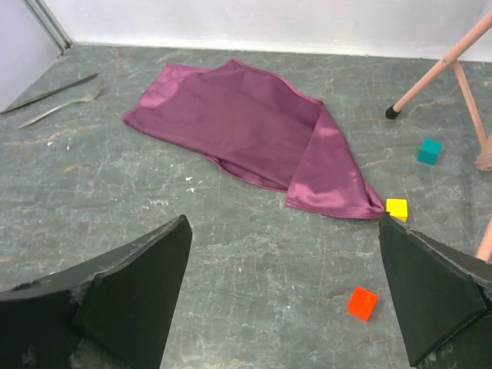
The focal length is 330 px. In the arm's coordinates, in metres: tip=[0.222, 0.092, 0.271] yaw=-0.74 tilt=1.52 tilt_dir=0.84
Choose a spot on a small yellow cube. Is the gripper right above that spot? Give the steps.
Small yellow cube: at (396, 204)
Where the gripper would land: (317, 344)
Error right in the picture ≈ 0.111 m
Error up in the picture ≈ 0.159 m
Picture right, in the arm's axes = (cos(yaw), sin(yaw)) = (cos(-0.74), sin(-0.74)) = (0.738, -0.674)
Picture up, in the arm's axes = (-sin(yaw), cos(yaw)) = (0.674, 0.738)
Move = error right × picture right + error up × picture up = 0.111 × (0.738, -0.674) + 0.159 × (0.674, 0.738) = (0.189, 0.043) m
Goal = tip + move = (0.222, 0.092) + (0.189, 0.043) = (0.411, 0.135) m
Distance to move = √(0.189² + 0.043²) = 0.194 m
Lined up (within 0.02 m)? 0.194 ≥ 0.02, so no
